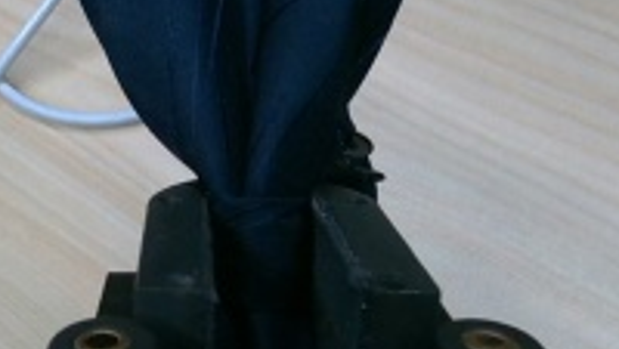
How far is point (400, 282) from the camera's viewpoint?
0.08m

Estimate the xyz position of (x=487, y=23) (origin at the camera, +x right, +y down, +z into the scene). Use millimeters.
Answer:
(69, -60, 283)

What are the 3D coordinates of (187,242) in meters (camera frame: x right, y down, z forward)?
(-0.016, 0.009, 0.085)

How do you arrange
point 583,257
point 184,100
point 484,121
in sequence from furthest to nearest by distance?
point 484,121
point 583,257
point 184,100

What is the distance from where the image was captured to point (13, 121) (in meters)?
0.27

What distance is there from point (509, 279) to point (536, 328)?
18 millimetres

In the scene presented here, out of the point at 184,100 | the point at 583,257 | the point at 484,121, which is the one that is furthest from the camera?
the point at 484,121

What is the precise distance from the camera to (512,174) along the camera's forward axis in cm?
25.6

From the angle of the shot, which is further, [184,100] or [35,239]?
[35,239]

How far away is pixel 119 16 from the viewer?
9.3 centimetres

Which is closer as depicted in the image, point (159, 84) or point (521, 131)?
point (159, 84)

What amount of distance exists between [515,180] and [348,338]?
0.19 m

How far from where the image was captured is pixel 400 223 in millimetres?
248

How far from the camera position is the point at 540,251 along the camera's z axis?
244 millimetres

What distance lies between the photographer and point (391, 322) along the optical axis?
0.07m

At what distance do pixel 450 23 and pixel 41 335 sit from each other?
20.0cm

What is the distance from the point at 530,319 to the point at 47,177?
18.3 cm

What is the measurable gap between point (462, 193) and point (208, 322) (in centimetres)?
19.1

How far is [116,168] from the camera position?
0.26 meters

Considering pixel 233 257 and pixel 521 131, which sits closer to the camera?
pixel 233 257

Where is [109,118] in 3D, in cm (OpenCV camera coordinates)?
(-8.0, -2.2, 26.0)

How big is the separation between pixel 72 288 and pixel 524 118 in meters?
0.18

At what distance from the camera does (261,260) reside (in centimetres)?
9.6
